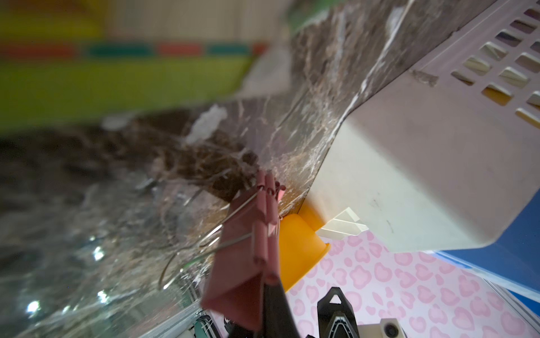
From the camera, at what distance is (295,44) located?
48 millimetres

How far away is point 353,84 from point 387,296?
1.014 metres

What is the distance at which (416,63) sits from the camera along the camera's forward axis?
130mm

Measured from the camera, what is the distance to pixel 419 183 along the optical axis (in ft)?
0.337

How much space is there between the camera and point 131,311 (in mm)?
131

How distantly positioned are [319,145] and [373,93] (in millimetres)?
44

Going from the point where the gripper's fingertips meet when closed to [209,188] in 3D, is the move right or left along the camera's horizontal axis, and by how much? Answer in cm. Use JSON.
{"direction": "left", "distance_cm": 2.2}

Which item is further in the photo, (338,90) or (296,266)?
(296,266)

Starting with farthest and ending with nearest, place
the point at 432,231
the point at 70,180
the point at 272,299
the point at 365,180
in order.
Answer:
the point at 365,180, the point at 432,231, the point at 272,299, the point at 70,180

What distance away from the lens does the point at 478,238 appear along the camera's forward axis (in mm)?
90

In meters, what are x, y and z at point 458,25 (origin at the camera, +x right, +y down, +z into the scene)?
(0.132, -0.090, 0.127)

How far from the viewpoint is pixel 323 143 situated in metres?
0.129

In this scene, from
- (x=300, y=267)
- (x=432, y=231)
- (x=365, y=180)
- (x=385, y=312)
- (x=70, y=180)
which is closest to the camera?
(x=70, y=180)

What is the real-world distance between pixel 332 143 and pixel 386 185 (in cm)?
4.5

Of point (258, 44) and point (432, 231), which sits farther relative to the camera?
point (432, 231)

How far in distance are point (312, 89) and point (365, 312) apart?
1.028 metres

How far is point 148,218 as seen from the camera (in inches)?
2.53

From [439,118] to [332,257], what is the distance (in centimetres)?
86.9

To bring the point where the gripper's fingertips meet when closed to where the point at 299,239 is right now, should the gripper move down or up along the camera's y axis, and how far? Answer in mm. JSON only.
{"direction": "down", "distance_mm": 32}

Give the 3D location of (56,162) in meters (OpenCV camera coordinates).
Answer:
(-0.037, -0.001, 0.034)

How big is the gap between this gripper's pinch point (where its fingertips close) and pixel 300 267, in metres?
0.140

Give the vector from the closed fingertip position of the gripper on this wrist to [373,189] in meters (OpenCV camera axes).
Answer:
(0.080, -0.036, 0.043)

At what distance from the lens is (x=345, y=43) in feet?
0.201

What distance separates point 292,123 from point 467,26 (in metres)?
0.172

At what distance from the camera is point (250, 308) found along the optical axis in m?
0.063

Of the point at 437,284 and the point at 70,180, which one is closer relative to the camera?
the point at 70,180

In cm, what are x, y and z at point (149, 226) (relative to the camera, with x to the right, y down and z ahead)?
(-4.1, 2.0, 6.8)
